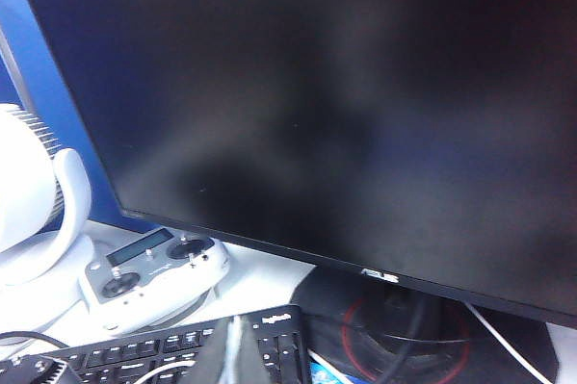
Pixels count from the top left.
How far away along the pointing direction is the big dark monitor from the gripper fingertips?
That'd be 7.7 in.
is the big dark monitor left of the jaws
no
